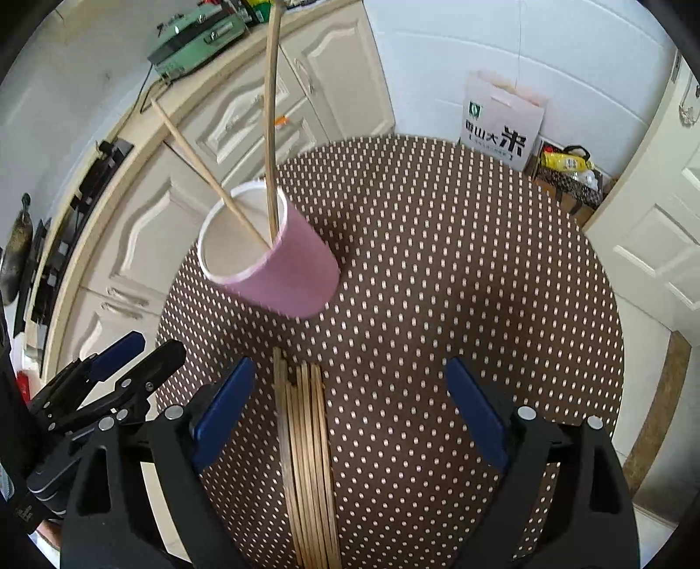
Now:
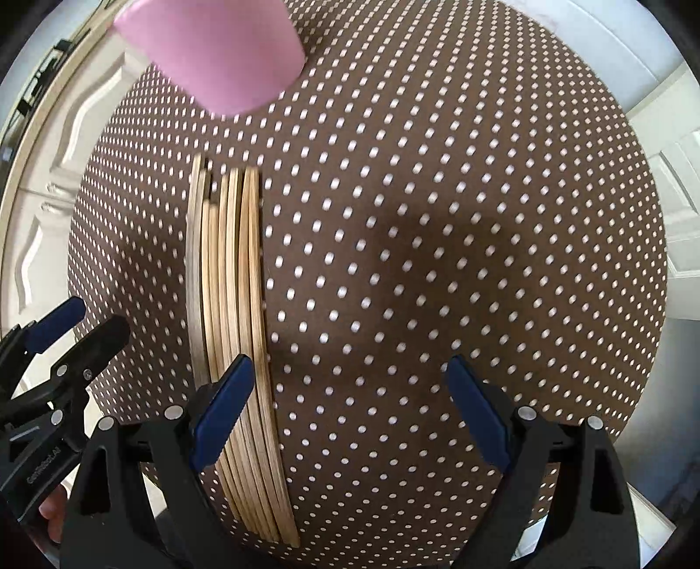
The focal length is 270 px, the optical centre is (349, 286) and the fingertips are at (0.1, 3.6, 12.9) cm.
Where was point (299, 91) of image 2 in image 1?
[342, 292]
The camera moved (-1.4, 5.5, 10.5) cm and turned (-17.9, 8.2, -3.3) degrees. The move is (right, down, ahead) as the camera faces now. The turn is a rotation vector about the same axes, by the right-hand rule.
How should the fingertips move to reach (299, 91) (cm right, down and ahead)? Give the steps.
In image 1: (342, 292)
Lens distortion: too large to triangulate
Depth by eye ≈ 12.6 cm
Right of the camera ≈ -3.0 cm
Down from the camera ≈ -11.4 cm
From the fingertips = (right, down, depth) - fingertips = (-3.0, -11.4, 12.6) - (0.1, 3.6, 12.9) = (-3.1, -15.0, -0.3) cm
Between the fingers? no
